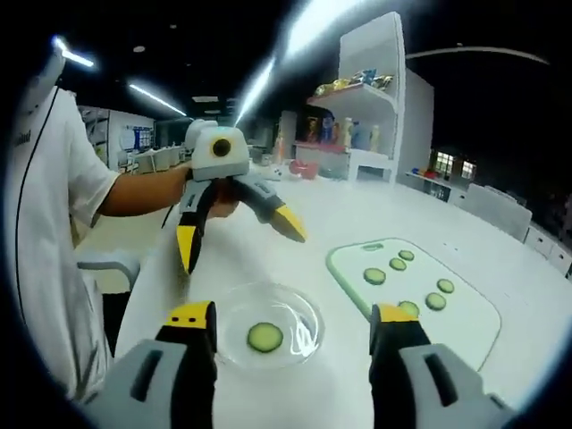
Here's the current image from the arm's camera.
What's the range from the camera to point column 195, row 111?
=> 211.1 inches
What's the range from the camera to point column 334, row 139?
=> 43.0 inches
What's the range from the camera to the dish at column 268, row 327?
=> 6.1 inches
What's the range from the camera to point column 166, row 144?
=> 213.7 inches
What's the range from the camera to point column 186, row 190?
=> 8.0 inches
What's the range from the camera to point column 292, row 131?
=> 273.3 inches
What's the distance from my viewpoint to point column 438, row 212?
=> 23.3 inches
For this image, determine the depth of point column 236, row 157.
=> 8.7 inches
